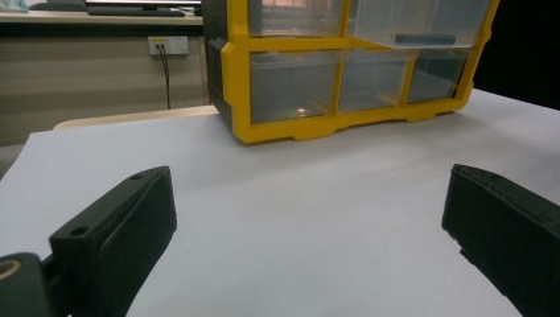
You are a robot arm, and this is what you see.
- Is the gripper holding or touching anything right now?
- No, the gripper is open with nothing between its fingers.
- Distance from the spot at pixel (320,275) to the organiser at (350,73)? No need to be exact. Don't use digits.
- ten inches
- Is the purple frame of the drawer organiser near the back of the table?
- The frame is yellow, not purple.
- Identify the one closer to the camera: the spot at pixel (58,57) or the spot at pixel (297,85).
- the spot at pixel (297,85)
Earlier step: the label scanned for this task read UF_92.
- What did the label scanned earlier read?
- The label scanned earlier read UF_92.
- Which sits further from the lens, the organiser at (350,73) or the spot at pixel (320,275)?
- the organiser at (350,73)
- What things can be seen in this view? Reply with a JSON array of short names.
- ["organiser with clear drawers", "white table surface", "gripper fingers", "wall socket", "cable"]
